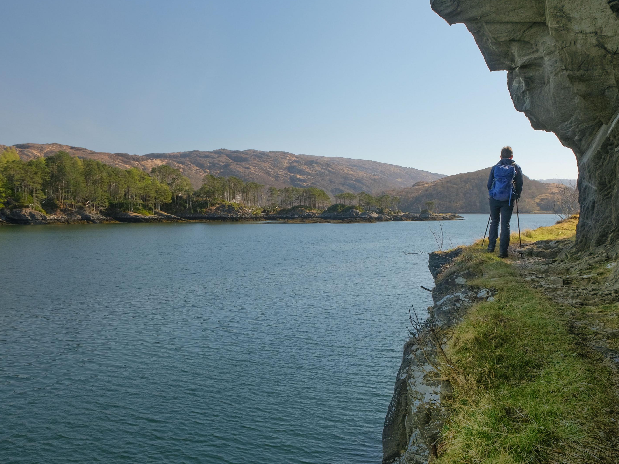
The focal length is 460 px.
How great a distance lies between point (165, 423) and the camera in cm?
1129

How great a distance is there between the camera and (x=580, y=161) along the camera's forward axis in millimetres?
15346

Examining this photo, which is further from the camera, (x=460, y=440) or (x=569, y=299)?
(x=569, y=299)

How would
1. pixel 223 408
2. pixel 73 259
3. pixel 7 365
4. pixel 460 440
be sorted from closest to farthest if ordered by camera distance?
pixel 460 440
pixel 223 408
pixel 7 365
pixel 73 259

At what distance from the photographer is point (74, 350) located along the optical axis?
1663 centimetres

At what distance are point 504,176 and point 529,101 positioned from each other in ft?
15.0

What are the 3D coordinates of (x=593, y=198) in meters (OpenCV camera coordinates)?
(8.27, -0.96, 12.95)

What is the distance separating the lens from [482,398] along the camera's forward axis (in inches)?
213

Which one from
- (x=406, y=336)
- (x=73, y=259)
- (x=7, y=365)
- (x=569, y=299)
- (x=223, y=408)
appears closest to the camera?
(x=569, y=299)

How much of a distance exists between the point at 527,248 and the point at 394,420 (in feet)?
36.8

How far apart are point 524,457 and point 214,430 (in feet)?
27.1

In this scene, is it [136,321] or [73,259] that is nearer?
[136,321]

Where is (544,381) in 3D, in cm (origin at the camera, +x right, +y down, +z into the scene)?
(293, 187, 548)

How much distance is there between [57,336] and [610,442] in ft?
62.6

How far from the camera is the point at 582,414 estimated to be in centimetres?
473

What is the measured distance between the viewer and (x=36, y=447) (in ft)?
33.7

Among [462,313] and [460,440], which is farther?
[462,313]

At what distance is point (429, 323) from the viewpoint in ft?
30.1

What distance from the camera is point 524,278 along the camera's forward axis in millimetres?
10601

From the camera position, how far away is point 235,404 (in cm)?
1224

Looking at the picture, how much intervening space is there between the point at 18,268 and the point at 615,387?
4190 cm

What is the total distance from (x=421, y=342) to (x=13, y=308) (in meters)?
23.0

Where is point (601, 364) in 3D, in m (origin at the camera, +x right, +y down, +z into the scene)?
(3.79, 1.72, 5.68)
